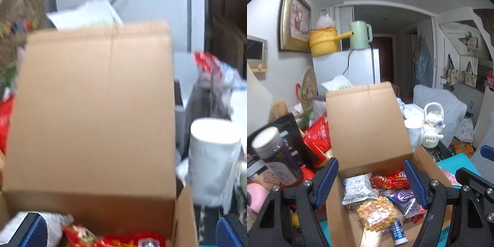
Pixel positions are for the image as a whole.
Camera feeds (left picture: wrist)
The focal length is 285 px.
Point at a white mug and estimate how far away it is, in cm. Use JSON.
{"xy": [212, 157], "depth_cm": 39.6}
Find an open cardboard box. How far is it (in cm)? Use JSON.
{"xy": [92, 121], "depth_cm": 36.3}
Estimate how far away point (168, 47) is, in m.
0.384
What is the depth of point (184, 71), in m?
0.643
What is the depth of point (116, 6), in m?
0.853
